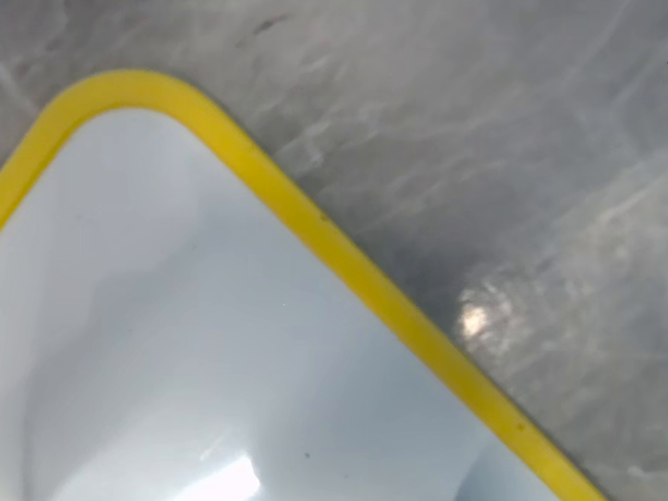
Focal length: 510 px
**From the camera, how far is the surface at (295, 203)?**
Around 8.9 centimeters

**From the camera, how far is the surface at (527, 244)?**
Around 9.6 centimeters

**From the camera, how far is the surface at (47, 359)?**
Around 9.1 centimeters

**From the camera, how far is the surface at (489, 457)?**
Around 10.5 centimeters

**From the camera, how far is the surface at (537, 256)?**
Around 9.7 centimeters

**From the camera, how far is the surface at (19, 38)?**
Around 7.9 centimeters

